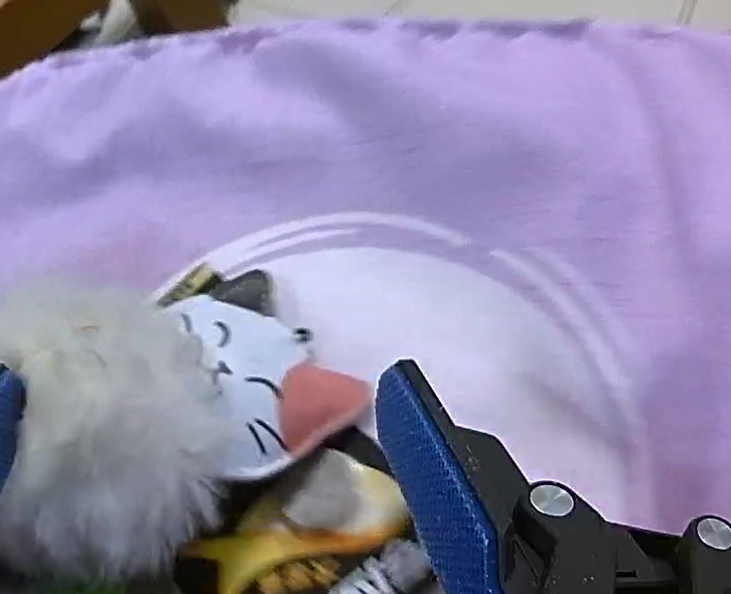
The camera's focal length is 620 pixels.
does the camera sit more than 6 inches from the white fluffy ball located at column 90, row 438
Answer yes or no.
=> no
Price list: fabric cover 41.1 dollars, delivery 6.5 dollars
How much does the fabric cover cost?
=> 41.1 dollars
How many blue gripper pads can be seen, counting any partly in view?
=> Two
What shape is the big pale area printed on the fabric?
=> It is rounded, with a curved edge like part of a circle.
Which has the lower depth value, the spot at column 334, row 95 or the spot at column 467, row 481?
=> spot at column 467, row 481
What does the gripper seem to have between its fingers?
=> A fluffy whitish object
